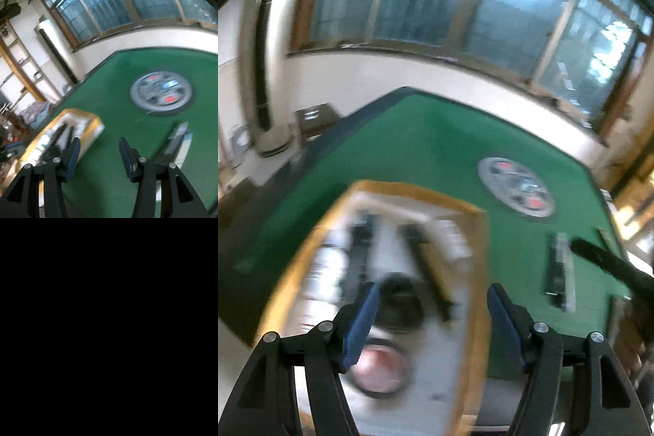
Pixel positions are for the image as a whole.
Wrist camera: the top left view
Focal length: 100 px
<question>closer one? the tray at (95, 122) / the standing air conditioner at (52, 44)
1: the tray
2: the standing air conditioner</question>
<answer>1</answer>
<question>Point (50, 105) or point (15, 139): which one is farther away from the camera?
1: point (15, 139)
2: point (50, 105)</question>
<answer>2</answer>
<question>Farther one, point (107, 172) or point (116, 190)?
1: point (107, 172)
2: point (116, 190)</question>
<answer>1</answer>
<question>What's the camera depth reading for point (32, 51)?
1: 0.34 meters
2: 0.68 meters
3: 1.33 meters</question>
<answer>3</answer>
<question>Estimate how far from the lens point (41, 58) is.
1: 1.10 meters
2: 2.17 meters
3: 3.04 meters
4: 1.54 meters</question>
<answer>4</answer>
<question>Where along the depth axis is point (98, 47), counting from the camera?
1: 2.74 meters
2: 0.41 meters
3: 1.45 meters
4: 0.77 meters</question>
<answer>3</answer>
